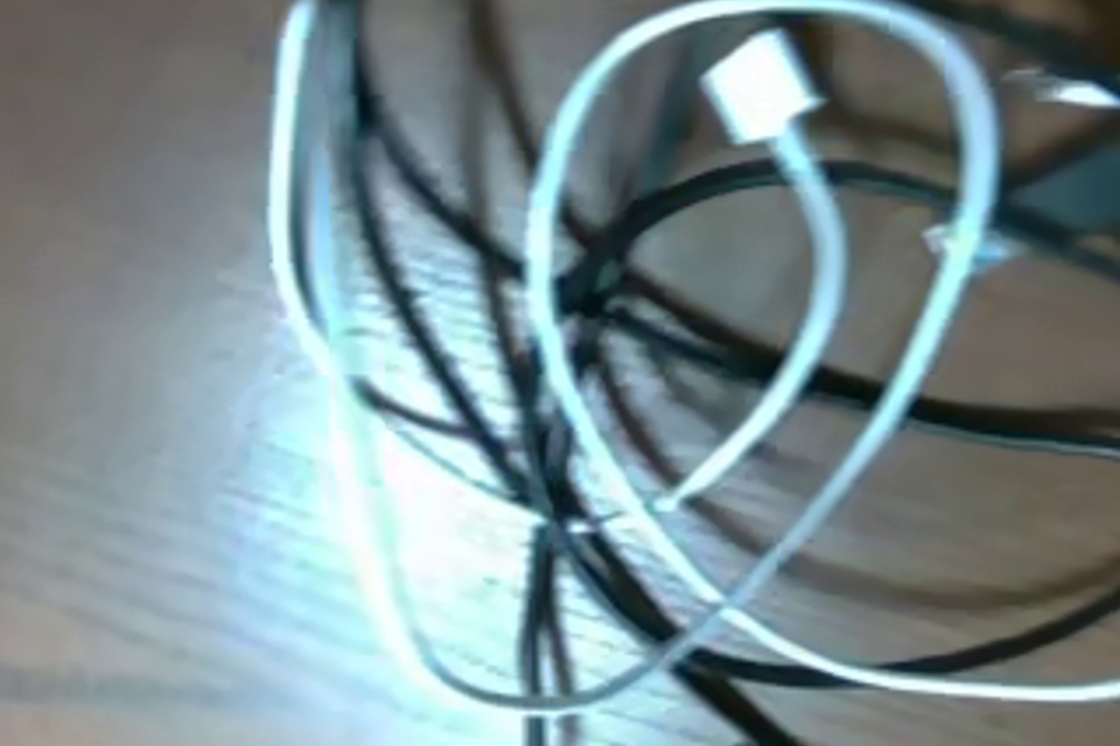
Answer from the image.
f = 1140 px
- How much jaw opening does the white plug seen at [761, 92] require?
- 1.6 cm.
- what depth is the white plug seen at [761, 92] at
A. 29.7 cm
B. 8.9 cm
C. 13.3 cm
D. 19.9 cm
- D. 19.9 cm
